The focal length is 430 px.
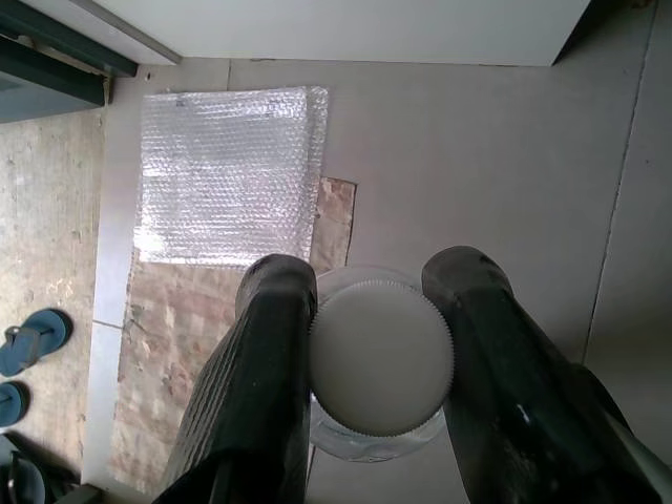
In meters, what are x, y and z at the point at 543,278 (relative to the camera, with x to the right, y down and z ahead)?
(0.285, 0.041, 0.597)

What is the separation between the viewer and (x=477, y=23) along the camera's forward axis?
48.4cm

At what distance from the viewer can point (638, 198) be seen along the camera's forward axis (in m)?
0.56

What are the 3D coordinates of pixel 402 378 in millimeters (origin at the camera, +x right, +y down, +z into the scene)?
(11, 22, 74)

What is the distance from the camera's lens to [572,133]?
1.886 ft

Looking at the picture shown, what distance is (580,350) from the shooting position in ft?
1.93

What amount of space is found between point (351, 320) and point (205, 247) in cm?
69.8

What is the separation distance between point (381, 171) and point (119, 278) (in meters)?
0.54

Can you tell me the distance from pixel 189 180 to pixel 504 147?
509 mm

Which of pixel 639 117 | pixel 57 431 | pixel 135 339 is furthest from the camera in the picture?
pixel 57 431

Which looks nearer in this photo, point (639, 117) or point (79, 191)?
point (639, 117)

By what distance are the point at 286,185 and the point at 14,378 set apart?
2.668 ft

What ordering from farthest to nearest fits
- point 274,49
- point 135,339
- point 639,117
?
point 135,339 → point 274,49 → point 639,117

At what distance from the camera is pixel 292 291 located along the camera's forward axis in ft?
0.26

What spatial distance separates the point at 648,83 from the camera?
1.799ft

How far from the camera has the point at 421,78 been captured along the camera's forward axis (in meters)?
0.62

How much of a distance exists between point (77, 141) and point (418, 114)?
0.70 meters

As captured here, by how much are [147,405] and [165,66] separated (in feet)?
2.03

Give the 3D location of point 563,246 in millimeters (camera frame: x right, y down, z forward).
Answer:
(307, -5, 587)

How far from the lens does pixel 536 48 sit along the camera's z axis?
1.725ft

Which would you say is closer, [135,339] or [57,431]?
[135,339]

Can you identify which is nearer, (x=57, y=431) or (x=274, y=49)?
(x=274, y=49)

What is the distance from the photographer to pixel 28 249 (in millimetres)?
925
